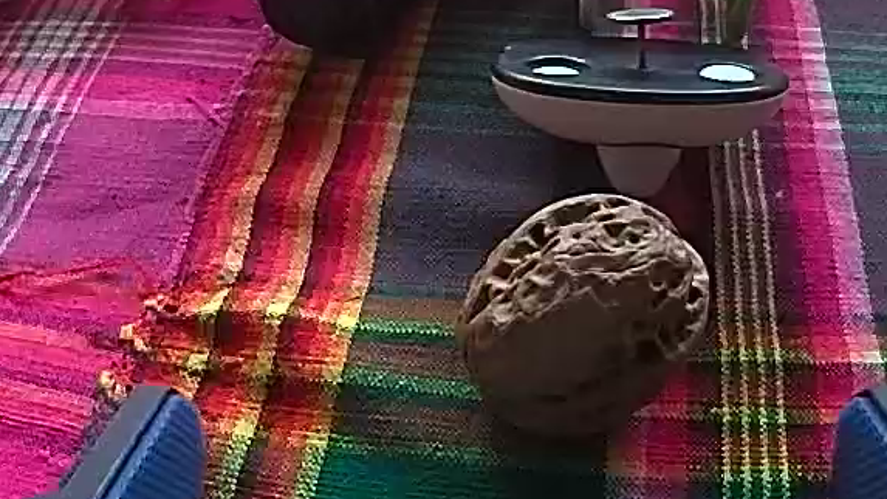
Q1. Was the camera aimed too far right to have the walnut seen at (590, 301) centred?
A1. no

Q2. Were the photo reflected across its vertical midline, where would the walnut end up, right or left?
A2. left

